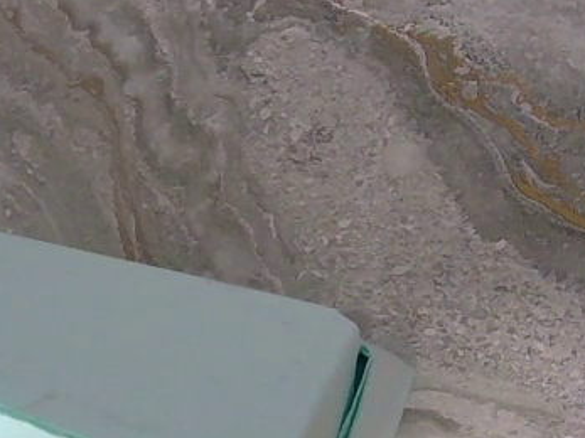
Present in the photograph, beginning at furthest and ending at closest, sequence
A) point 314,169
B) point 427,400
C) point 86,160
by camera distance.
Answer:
point 86,160
point 314,169
point 427,400

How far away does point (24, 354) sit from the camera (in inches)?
3.94

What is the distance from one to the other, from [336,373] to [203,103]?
14.8cm

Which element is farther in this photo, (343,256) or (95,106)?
(95,106)

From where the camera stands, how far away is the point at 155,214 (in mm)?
224

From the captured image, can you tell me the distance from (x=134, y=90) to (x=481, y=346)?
0.475ft

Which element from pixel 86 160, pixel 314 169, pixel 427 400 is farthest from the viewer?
pixel 86 160

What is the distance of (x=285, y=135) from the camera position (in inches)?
8.57

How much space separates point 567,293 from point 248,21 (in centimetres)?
13.5

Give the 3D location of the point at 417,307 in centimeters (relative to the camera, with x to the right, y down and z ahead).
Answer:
(3.7, 2.7, 19.7)

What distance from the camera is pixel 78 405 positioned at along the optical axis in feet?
0.298

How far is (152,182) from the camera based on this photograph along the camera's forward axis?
0.226 metres

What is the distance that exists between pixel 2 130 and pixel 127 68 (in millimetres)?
54

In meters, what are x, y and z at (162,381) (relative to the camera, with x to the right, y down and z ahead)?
(-0.019, 0.024, 0.095)

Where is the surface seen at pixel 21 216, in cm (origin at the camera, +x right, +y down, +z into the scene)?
(-9.8, -0.1, 23.6)

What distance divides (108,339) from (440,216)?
0.407ft

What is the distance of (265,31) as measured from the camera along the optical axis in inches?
8.90

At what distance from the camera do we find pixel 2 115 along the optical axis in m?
0.246

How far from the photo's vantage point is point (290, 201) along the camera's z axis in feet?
0.699

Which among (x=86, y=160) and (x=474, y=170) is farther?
(x=86, y=160)

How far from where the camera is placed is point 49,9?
0.818ft

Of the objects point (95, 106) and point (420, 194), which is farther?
point (95, 106)

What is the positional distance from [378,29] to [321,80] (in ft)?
0.079
